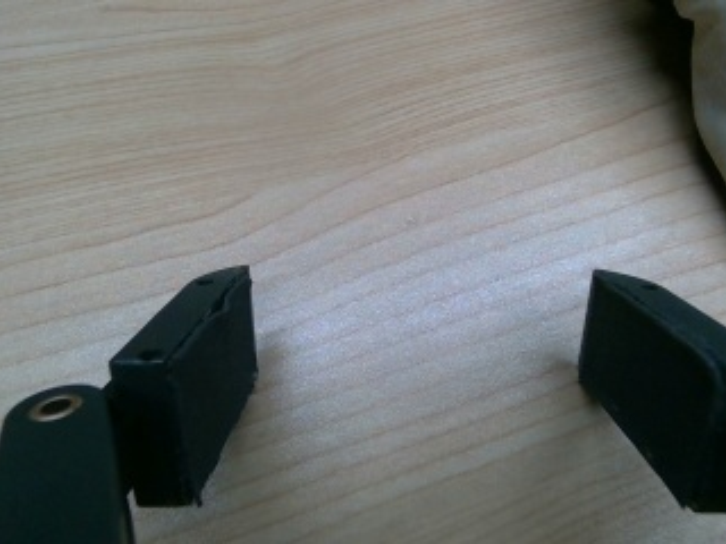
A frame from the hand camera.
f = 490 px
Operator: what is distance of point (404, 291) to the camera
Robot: About 11.4 centimeters from the camera.
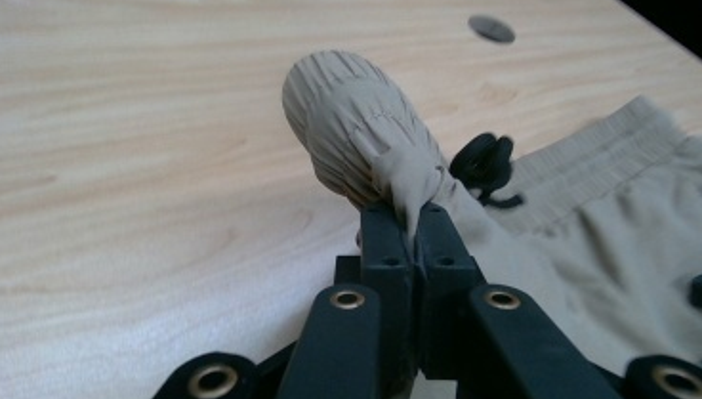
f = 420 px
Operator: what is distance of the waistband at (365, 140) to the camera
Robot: About 11.7 centimeters from the camera.
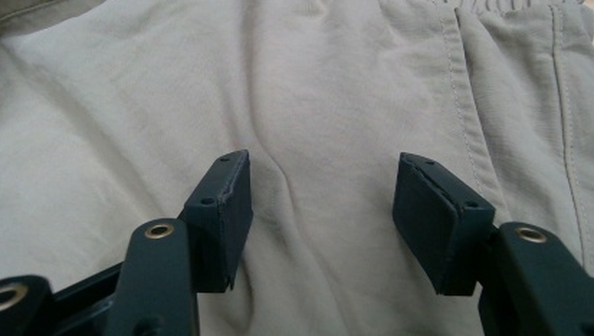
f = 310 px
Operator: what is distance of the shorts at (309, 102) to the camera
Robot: About 13.4 centimeters from the camera.
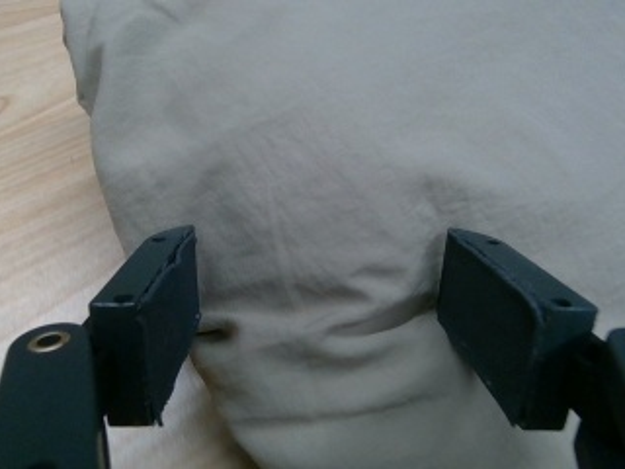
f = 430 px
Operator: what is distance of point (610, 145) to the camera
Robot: About 12.1 centimeters from the camera.
